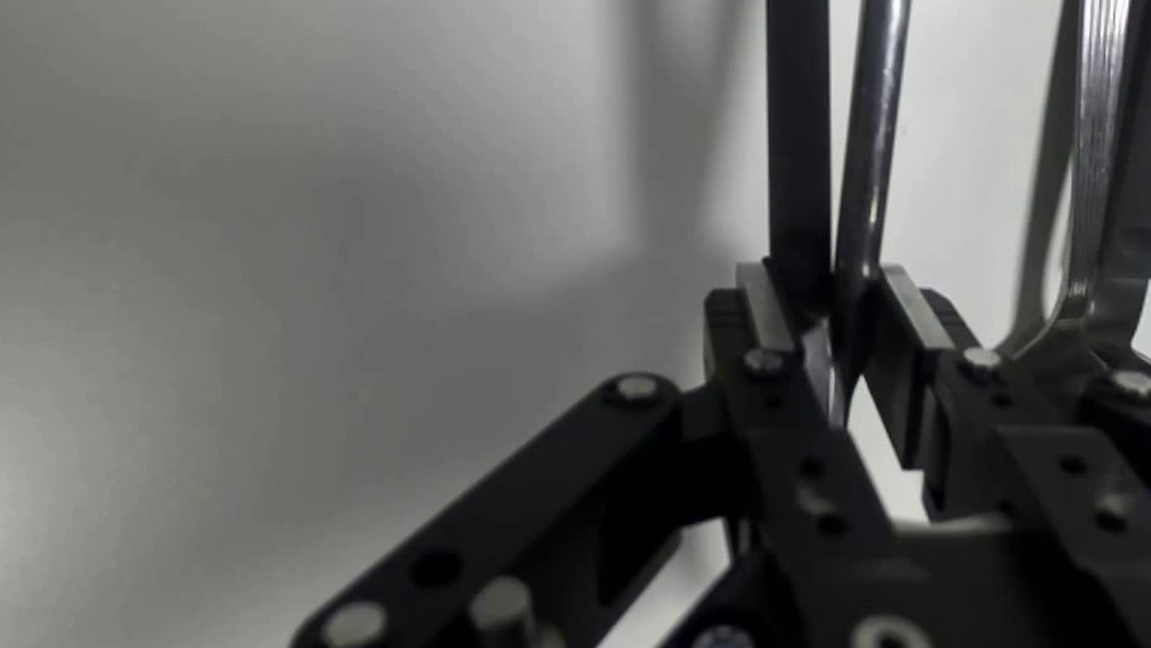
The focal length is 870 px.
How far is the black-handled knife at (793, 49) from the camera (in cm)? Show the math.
True size ≈ 1.1 cm
Opposite edges: (766, 49), (830, 49)
Size in pixels = 830 − 766 = 64 px
Distance from the camera = focal length × true size / size in pixels = 870 × 1.1 / 64 = 15.0 cm
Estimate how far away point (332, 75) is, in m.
0.190
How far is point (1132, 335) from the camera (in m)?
0.216
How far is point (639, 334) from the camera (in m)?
0.218
